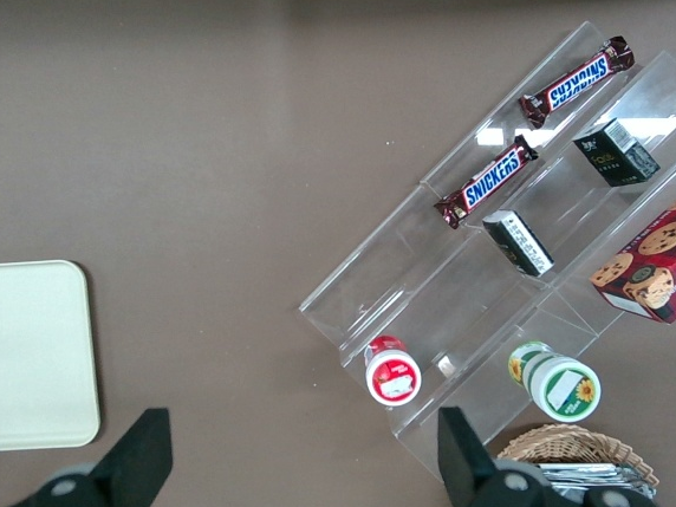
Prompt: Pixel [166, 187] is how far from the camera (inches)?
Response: 23.5in

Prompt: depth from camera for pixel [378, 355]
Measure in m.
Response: 0.436m

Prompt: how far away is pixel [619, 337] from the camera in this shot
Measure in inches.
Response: 24.4in

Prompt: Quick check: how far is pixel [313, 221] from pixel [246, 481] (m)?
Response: 0.359m

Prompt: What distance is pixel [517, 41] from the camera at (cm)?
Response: 59.6cm

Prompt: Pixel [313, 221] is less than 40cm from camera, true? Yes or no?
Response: no

